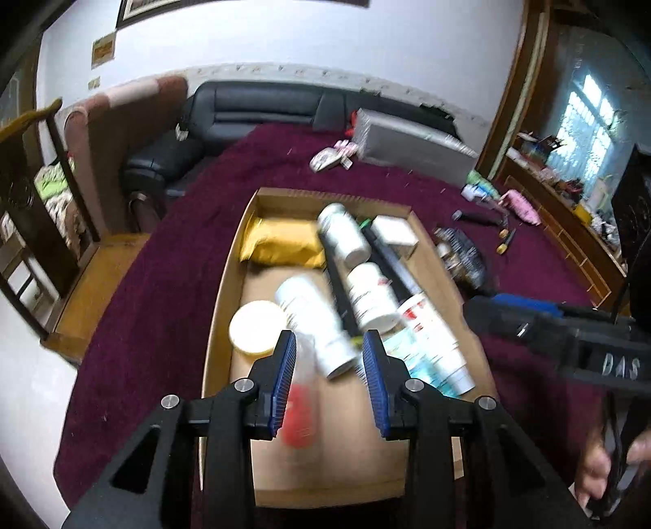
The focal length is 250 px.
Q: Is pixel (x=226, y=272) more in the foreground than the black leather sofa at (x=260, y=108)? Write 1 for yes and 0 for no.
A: 1
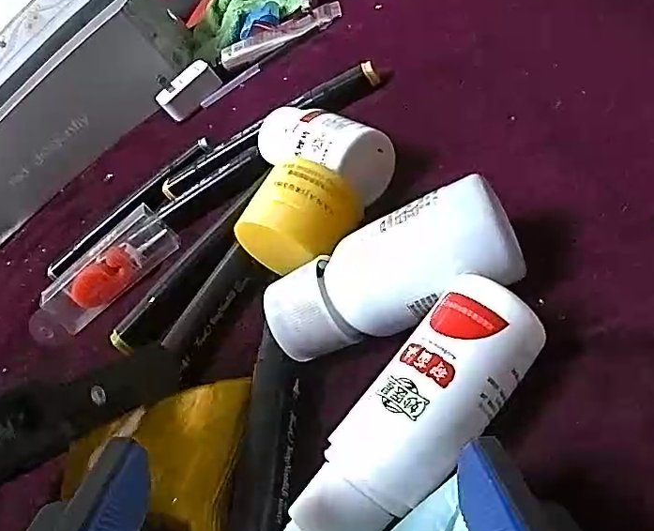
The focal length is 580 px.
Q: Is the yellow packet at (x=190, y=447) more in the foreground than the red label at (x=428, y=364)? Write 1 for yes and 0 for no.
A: 0
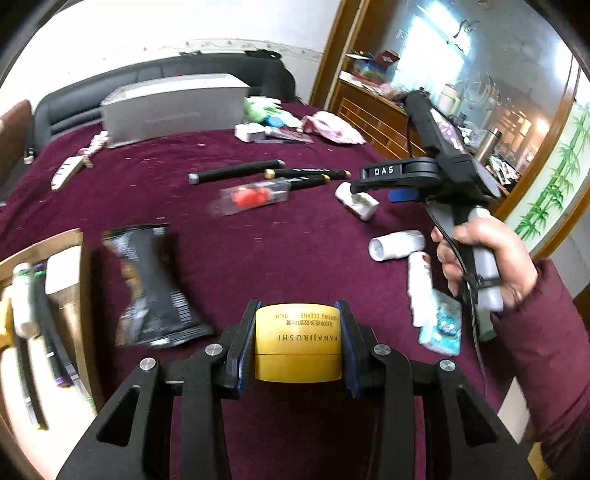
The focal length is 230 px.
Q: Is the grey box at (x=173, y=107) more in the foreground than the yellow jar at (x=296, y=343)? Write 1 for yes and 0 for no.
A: 0
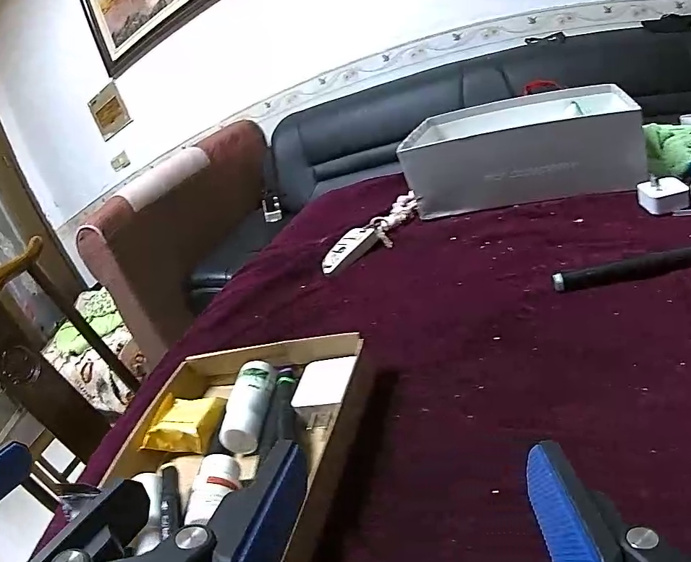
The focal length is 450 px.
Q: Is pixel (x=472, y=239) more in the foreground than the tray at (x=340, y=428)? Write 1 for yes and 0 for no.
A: 0
